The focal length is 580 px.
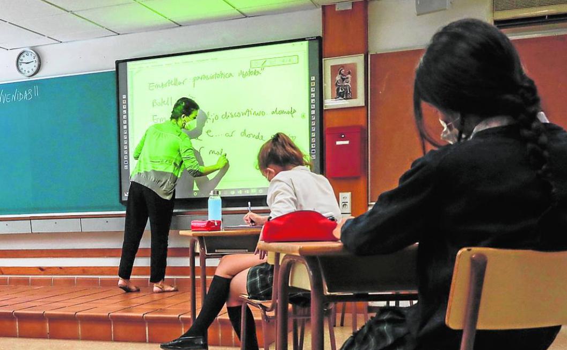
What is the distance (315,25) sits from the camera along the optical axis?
4.83m

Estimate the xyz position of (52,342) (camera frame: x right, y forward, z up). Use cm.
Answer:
(-148, 371, -108)

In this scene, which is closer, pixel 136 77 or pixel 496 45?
pixel 496 45

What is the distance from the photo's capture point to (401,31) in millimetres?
4624

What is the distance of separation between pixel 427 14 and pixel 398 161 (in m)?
1.18

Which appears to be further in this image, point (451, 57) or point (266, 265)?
point (266, 265)

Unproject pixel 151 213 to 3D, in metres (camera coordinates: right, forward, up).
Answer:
(-1.09, 4.73, -0.32)

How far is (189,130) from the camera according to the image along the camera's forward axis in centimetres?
519

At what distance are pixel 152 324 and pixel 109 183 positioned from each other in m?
2.16

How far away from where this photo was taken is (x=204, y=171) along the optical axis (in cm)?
502

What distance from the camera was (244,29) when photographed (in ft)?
16.6

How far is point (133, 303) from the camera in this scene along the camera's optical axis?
13.6 ft

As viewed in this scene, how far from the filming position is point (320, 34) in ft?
15.8

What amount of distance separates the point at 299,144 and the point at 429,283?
3788mm

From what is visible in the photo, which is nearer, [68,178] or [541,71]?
[541,71]

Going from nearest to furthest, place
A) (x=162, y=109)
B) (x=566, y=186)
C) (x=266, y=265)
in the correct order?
(x=566, y=186) → (x=266, y=265) → (x=162, y=109)

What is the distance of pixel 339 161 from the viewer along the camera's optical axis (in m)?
4.59

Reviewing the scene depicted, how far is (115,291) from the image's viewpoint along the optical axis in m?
5.01

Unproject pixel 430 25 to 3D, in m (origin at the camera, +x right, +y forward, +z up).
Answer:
(1.17, 4.56, 1.19)

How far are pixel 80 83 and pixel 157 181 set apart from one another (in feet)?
4.81

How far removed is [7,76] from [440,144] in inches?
223

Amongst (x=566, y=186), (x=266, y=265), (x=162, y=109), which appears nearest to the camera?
(x=566, y=186)

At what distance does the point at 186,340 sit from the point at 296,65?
115 inches
